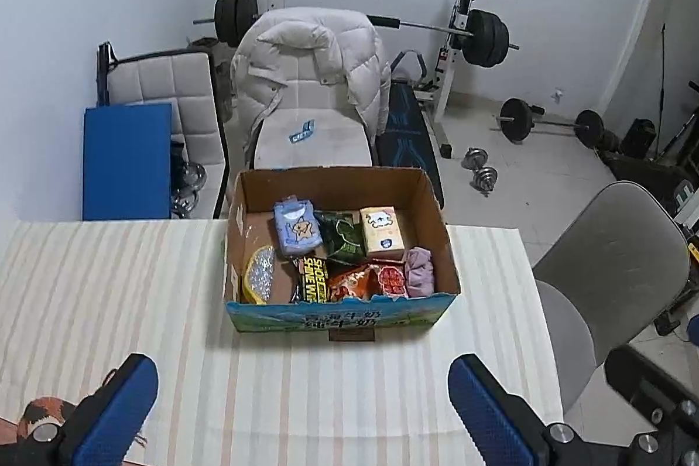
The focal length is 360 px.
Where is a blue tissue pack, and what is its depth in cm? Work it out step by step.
Location: (295, 229)
Endpoints: (275, 231), (317, 221)
Size in the image = sqrt((317 - 275)^2 + (231 - 221)^2) = 43 px
Real size: about 7.5 cm
Distance from the camera = focal length * real size / size in the image = 360 * 7.5 / 43 = 62.8 cm
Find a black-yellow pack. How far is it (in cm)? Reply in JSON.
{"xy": [315, 280], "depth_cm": 57.4}
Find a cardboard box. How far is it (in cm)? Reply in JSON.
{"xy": [333, 316], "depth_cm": 50.7}
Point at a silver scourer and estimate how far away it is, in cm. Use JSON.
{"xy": [260, 280], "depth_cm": 56.3}
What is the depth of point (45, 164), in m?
0.772
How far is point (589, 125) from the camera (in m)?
1.957
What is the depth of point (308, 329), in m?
0.552
